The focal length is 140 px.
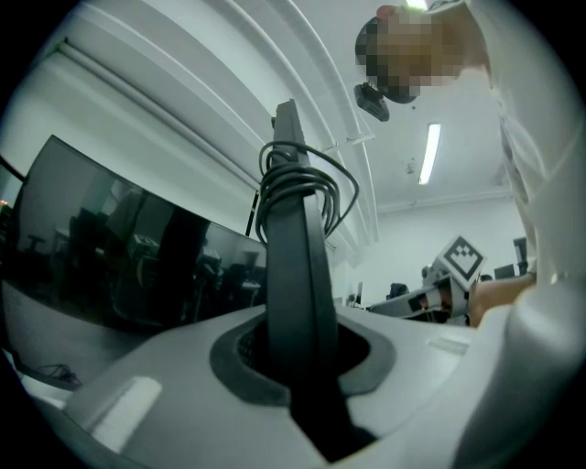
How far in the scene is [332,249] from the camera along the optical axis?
7.690ft

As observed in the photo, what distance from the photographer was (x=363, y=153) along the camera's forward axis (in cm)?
90.6

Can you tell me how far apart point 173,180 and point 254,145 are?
47.0 centimetres

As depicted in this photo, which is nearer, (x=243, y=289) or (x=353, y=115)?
(x=243, y=289)

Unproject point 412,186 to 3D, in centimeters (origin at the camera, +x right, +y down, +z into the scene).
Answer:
(241.3, -99.1, 229.0)

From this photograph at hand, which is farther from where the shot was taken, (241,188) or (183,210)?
(241,188)

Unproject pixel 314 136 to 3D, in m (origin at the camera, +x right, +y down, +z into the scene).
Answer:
(0.124, -0.666, 0.829)

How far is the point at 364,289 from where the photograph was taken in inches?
105.19

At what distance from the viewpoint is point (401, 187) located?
2.384 metres

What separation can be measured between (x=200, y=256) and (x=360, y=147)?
1131 mm

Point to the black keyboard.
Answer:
[298, 257]

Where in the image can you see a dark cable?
(307, 184)

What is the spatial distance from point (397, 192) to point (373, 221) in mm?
1461

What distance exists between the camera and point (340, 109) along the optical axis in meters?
0.632

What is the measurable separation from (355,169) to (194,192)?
126.5cm

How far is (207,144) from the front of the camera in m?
0.614

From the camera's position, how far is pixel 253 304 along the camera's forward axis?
1.029 ft

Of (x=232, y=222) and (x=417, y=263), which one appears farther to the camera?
(x=417, y=263)

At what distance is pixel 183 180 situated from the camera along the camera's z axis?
542 mm
